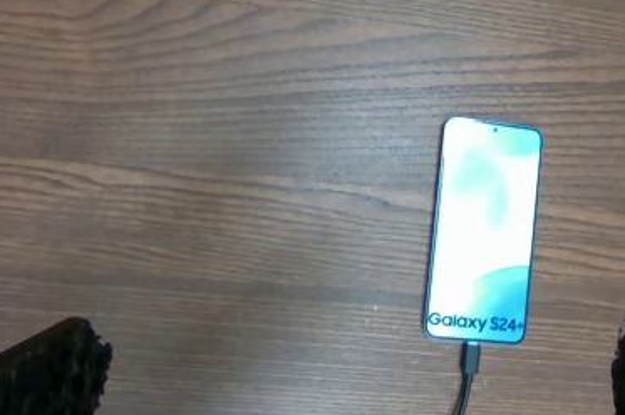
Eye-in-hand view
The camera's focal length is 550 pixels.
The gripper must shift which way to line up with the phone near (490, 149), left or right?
right

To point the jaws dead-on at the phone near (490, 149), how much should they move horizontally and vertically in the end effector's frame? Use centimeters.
9.1cm to the right; 9.8cm down

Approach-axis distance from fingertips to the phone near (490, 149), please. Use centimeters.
approx. 29.1cm

